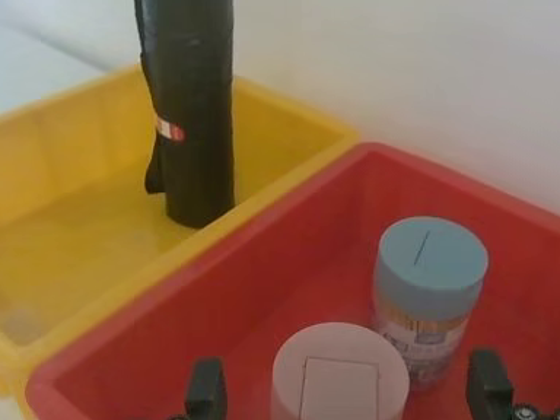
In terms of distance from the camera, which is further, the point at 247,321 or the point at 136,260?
the point at 136,260

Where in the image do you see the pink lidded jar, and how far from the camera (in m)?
(341,401), 0.187 m

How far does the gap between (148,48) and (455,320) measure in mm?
207

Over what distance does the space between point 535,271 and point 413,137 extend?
12.4 centimetres

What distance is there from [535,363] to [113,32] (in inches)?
17.95

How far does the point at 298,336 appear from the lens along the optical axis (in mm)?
209

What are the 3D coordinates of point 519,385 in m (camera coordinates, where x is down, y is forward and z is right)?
(0.092, 0.285, 0.126)

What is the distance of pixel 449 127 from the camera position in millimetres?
357

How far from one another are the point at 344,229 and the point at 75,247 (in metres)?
0.170

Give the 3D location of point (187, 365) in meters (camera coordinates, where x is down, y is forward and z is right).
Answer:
(0.075, 0.274, -0.044)

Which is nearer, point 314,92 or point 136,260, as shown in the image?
point 136,260

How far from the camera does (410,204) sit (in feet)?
1.095

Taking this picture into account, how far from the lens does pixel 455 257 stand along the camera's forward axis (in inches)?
9.65

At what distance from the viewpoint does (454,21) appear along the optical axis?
0.325 m

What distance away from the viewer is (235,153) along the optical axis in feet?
1.359

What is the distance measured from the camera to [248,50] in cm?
44.0

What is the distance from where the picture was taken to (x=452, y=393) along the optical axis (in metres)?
0.281

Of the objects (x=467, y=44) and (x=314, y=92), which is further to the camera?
(x=314, y=92)
